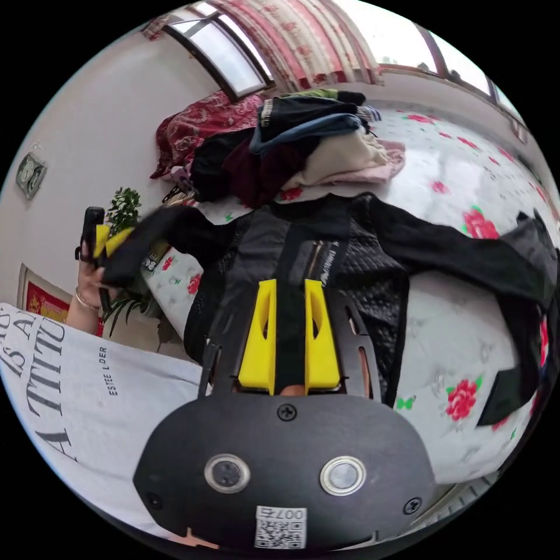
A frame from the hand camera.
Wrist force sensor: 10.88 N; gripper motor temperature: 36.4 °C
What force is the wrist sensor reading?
10.88 N
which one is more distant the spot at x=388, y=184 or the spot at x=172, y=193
the spot at x=172, y=193
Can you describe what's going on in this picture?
A gripper is held over a dark long-sleeved garment spread on a floral-covered bed, with a pile of clothes behind it and a person in a printed shirt at the left.
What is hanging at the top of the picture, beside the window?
A striped curtain
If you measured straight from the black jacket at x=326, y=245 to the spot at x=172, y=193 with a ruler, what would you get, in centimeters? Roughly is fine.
about 170cm
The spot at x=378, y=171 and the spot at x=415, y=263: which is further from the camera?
the spot at x=378, y=171
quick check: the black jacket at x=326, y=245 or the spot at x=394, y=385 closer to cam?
the spot at x=394, y=385
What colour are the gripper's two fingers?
Yellow
